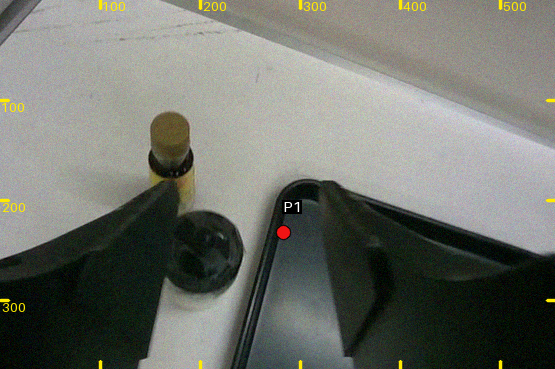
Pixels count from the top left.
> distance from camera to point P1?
16.6in
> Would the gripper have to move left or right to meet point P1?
Right
